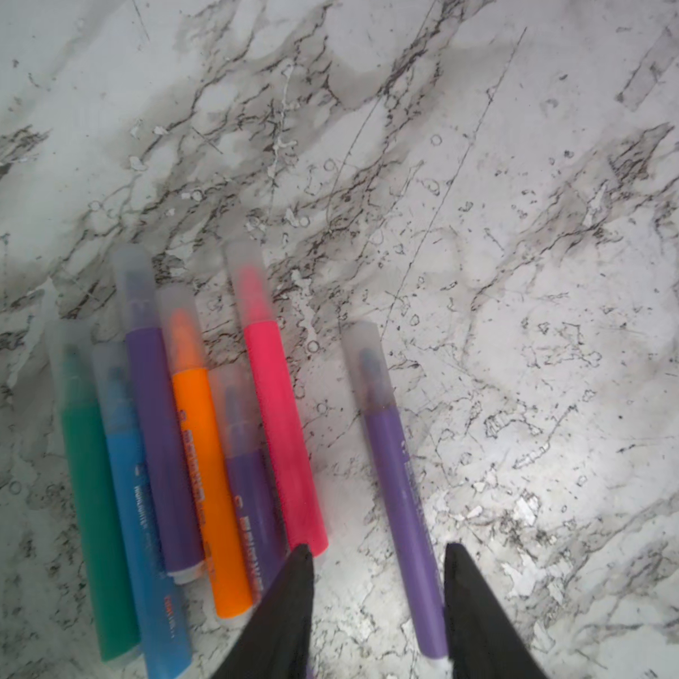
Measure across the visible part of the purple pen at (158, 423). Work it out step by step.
Actual span ≈ 13.6 cm
Endpoints: (127, 244), (187, 582)
Span in the image = √((187 − 127)² + (582 − 244)²) = 343 px
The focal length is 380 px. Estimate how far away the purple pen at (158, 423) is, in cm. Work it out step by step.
Depth = focal length × actual span / span in the image = 380 × 13.6 / 343 = 15.1 cm
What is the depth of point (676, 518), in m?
0.170
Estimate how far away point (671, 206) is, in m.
0.186
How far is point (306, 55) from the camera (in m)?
0.188
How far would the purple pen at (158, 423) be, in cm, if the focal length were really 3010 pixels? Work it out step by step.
Depth = focal length × actual span / span in the image = 3010 × 13.6 / 343 = 119.3 cm
